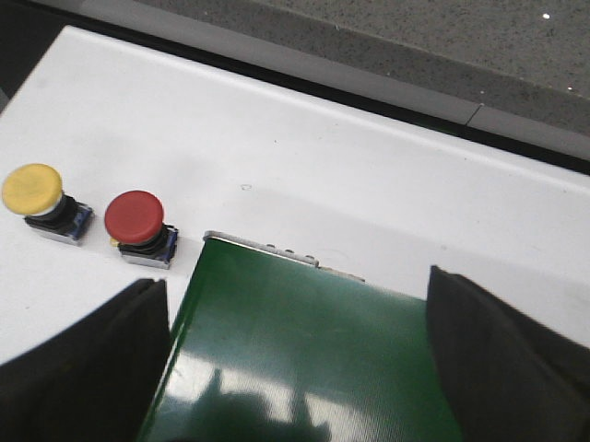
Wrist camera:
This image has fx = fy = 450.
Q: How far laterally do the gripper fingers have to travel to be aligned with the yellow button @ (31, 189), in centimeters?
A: It's 17.2 cm to the left.
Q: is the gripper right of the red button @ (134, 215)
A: yes
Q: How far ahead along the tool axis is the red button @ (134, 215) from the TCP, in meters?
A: Approximately 0.185 m.
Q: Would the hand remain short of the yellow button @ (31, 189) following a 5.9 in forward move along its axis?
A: yes
